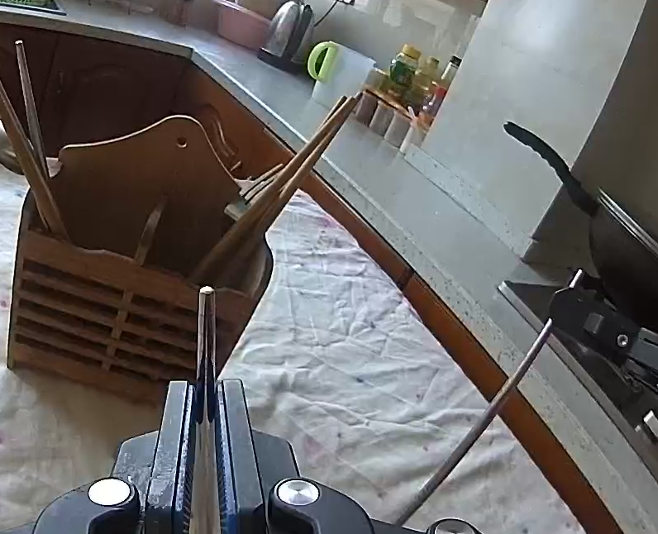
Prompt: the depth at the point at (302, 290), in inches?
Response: About 22.3 in

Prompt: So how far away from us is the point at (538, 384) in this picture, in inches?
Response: About 21.4 in

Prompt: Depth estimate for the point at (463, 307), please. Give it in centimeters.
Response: About 63.1 cm

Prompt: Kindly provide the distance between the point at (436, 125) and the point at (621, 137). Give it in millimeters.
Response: About 414 mm

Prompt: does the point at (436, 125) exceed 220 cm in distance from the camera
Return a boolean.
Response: False

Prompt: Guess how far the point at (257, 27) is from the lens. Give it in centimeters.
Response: About 153.4 cm

